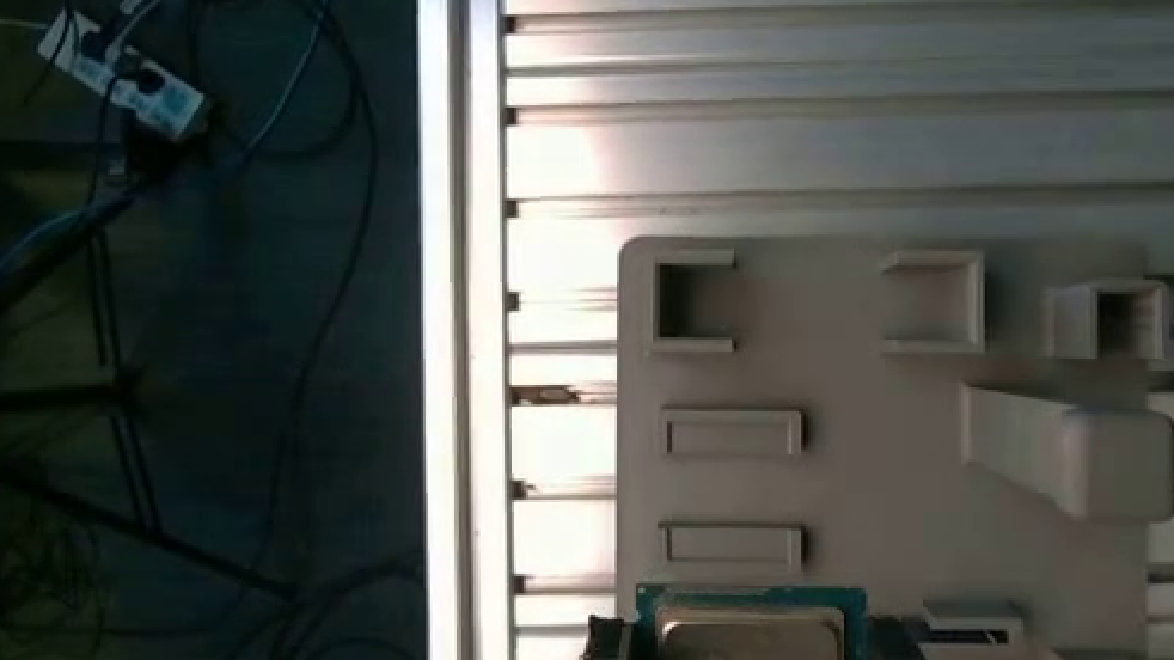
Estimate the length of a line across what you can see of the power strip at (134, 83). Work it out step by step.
Physical size ≈ 24.6 cm
Edge pixels: (51, 29), (203, 129)
Apparent size = sqrt((203 - 51)^2 + (129 - 29)^2) = 182 px
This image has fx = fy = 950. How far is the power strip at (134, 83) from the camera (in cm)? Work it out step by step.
Depth = focal length * physical size / apparent size = 950 * 24.6 / 182 = 128.4 cm
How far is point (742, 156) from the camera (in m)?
0.40
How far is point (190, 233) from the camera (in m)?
1.25
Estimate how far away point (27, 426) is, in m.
1.25
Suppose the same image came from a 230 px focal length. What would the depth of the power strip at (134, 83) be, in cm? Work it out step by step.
Depth = focal length * physical size / apparent size = 230 * 24.6 / 182 = 31.1 cm
